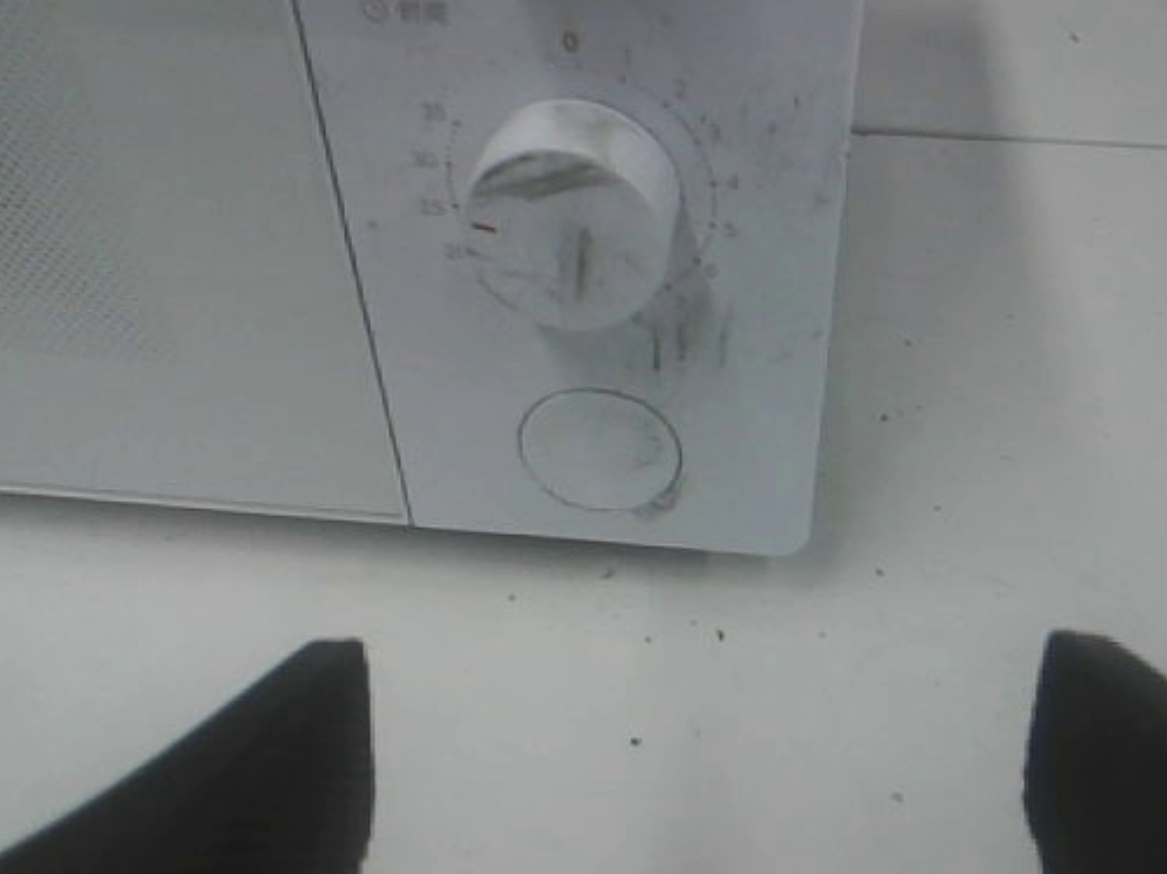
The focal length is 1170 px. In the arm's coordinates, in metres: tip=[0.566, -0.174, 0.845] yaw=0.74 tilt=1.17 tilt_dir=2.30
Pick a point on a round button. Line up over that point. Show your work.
Round button: pixel (598, 448)
Spot straight below the gripper: below the picture
Gap right in the picture ≈ -0.016 m
Gap up in the picture ≈ 0.113 m
Picture right, in the arm's axes = (cos(yaw), sin(yaw)) = (cos(0.74), sin(0.74)) = (0.738, 0.674)
Picture up, in the arm's axes = (-sin(yaw), cos(yaw)) = (-0.674, 0.738)
Move = gap right * picture right + gap up * picture up = -0.016 * (0.738, 0.674) + 0.113 * (-0.674, 0.738) = (-0.088, 0.073) m
Goal = tip + move = (0.566, -0.174) + (-0.088, 0.073) = (0.478, -0.101) m
Distance to move = sqrt((-0.088)^2 + 0.073^2) = 0.114 m
Lined up already (within 0.02 m)? 0.114 >= 0.02, so no
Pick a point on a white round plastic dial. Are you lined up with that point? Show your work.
White round plastic dial: pixel (572, 193)
Spot straight below the gripper: below the picture
Gap right in the picture ≈ -0.019 m
Gap up in the picture ≈ 0.100 m
Picture right, in the arm's axes = (cos(yaw), sin(yaw)) = (cos(0.74), sin(0.74)) = (0.738, 0.674)
Picture up, in the arm's axes = (-sin(yaw), cos(yaw)) = (-0.674, 0.738)
Move = gap right * picture right + gap up * picture up = -0.019 * (0.738, 0.674) + 0.100 * (-0.674, 0.738) = (-0.081, 0.061) m
Goal = tip + move = (0.566, -0.174) + (-0.081, 0.061) = (0.485, -0.113) m
Distance to move = sqrt((-0.081)^2 + 0.061^2) = 0.101 m
Lined up (within 0.02 m)? 0.101 >= 0.02, so no
